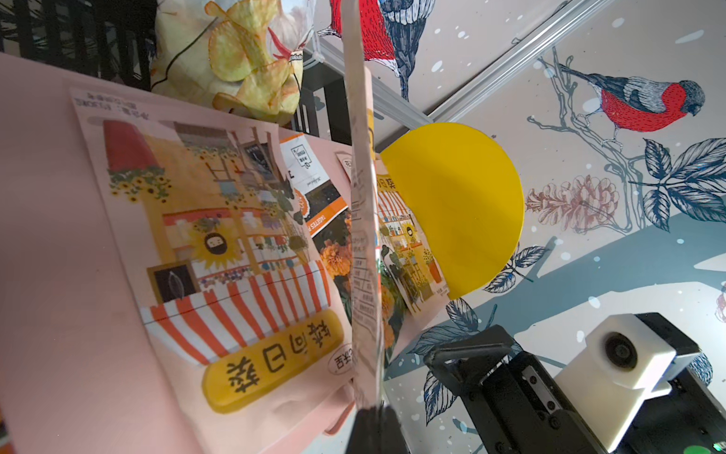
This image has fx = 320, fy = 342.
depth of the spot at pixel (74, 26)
About 24.1 cm
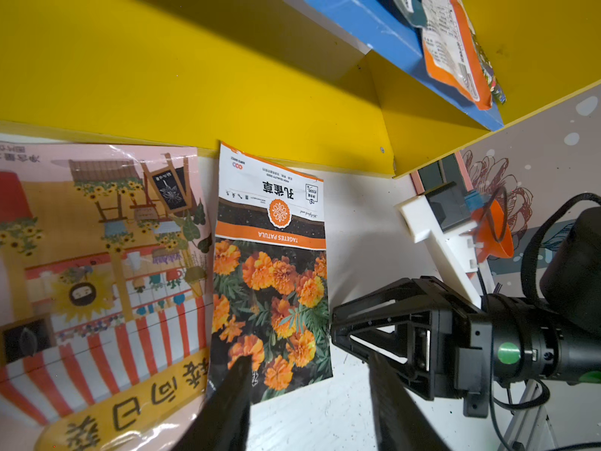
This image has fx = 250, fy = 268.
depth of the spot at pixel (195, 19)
About 21.4 cm
